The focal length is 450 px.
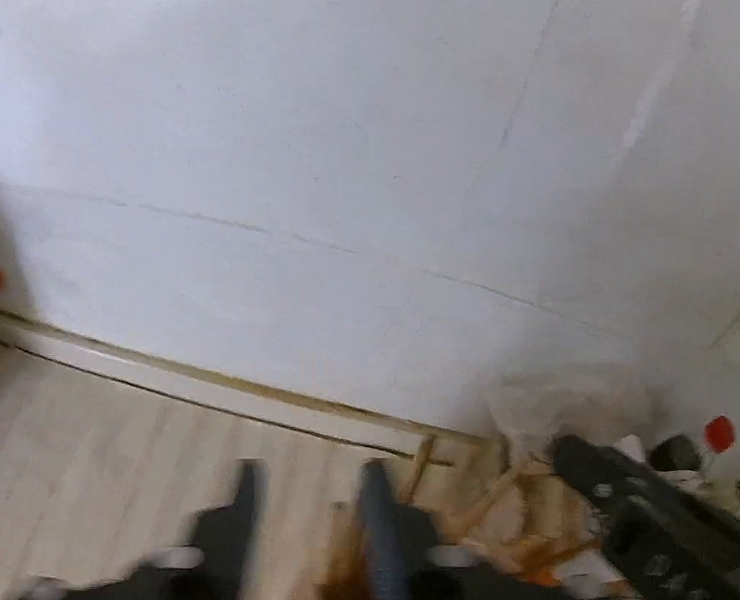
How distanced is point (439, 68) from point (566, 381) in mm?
273

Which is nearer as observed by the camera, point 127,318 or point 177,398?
point 127,318

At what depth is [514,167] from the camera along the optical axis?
24.4 cm

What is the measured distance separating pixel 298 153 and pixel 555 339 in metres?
0.23

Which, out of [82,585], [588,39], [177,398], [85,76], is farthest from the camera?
[177,398]

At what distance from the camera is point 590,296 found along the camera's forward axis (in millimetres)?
301

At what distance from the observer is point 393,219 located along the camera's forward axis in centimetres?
28.1

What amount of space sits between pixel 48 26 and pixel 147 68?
80 mm

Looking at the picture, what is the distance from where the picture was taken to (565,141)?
0.23 metres

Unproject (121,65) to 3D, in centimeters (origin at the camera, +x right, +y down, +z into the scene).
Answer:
(-13.9, -14.6, 21.1)

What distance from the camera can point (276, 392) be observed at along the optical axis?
42.5cm

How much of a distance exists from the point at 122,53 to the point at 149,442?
0.36 metres

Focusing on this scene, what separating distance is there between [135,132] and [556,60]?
249mm

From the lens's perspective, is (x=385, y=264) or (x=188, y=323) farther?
(x=188, y=323)

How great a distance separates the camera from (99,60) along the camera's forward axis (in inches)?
8.14

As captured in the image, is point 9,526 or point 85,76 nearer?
point 85,76

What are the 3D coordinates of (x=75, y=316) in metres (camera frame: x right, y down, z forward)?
(-0.294, 0.010, 0.382)

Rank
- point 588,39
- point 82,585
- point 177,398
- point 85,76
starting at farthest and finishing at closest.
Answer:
point 177,398 > point 82,585 > point 85,76 > point 588,39

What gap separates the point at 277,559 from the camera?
35.4 centimetres

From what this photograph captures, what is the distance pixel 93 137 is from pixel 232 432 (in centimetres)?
31.3

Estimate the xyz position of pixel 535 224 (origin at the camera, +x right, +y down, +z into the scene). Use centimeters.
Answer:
(10.5, -4.9, 26.9)

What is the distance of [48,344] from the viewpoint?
1.323 ft

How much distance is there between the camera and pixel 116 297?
357mm
